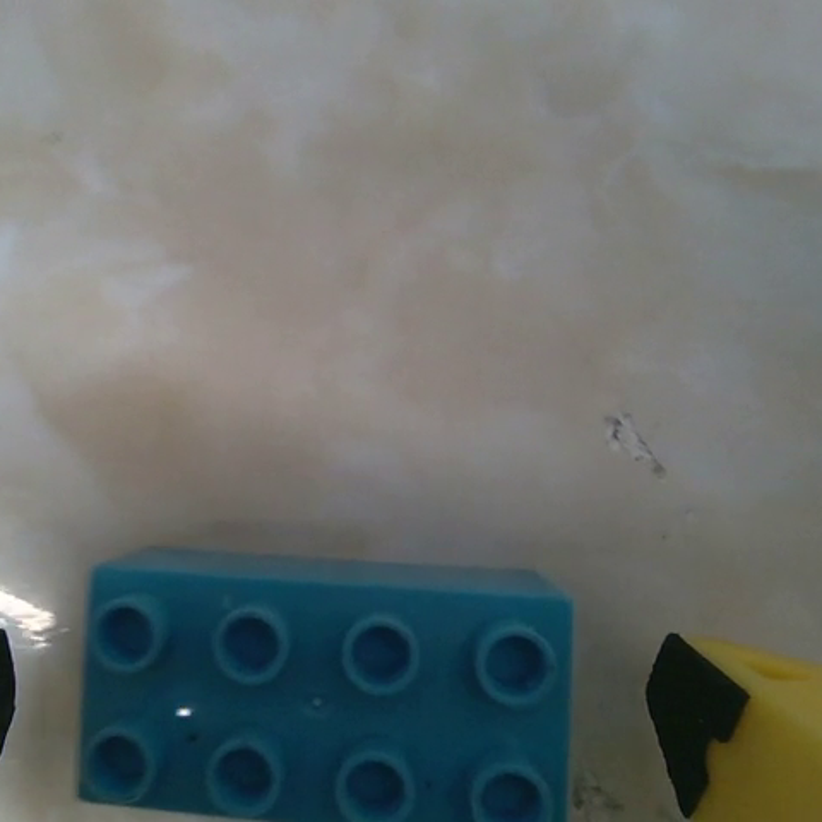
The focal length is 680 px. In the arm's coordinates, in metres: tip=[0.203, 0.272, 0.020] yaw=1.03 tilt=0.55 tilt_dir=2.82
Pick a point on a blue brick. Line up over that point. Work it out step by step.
Blue brick: pixel (327, 694)
Going straight down, the gripper lands at: (328, 672)
Error right in the image ≈ 0.001 m
Error up in the image ≈ 0.001 m
Image right, in the arm's axes = (cos(yaw), sin(yaw)) = (cos(1.03), sin(1.03)) = (0.515, 0.857)
Image up, in the arm's axes = (-sin(yaw), cos(yaw)) = (-0.857, 0.515)
Move = error right · image right + error up · image up = 0.001 · (0.515, 0.857) + 0.001 · (-0.857, 0.515) = (0.000, 0.001) m
Goal = tip + move = (0.203, 0.272) + (0.000, 0.001) = (0.203, 0.273) m
Length of the move = √(0.000² + 0.001²) = 0.001 m
Lined up before moving (within 0.02 m)? 0.001 < 0.02, so yes
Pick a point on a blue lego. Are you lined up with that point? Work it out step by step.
Blue lego: pixel (324, 607)
Going straight down, the gripper lands at: (328, 672)
Error right in the image ≈ 0.001 m
Error up in the image ≈ 0.011 m
Image right, in the arm's axes = (cos(yaw), sin(yaw)) = (cos(1.03), sin(1.03)) = (0.515, 0.857)
Image up, in the arm's axes = (-sin(yaw), cos(yaw)) = (-0.857, 0.515)
Move = error right · image right + error up · image up = 0.001 · (0.515, 0.857) + 0.011 · (-0.857, 0.515) = (-0.009, 0.007) m
Goal = tip + move = (0.203, 0.272) + (-0.009, 0.007) = (0.194, 0.279) m
Length of the move = √((-0.009)² + 0.007²) = 0.011 m
Lined up (within 0.02 m)? 0.011 < 0.02, so yes
